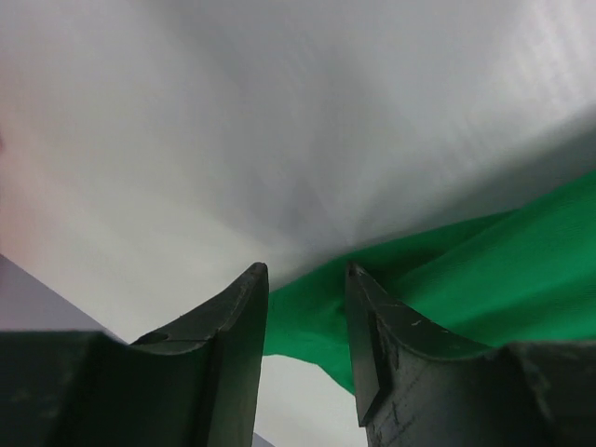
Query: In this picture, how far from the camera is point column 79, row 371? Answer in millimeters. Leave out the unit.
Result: 33
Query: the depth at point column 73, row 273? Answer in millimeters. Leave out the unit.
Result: 253
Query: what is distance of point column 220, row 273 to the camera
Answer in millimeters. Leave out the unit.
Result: 194
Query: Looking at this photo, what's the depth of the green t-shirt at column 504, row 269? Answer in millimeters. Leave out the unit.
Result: 120
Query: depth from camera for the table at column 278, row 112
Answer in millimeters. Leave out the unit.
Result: 120
